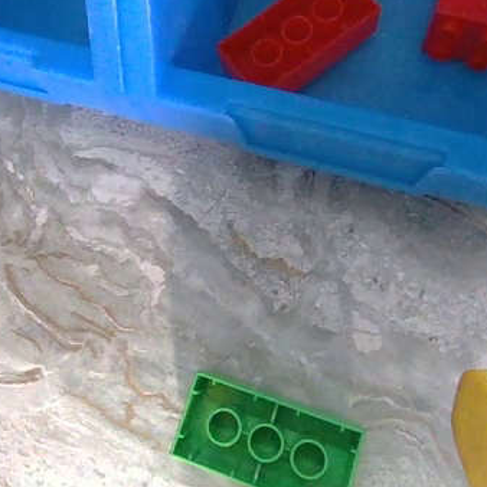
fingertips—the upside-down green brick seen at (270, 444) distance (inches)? 5.1
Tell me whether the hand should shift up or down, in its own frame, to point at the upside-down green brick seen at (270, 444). down
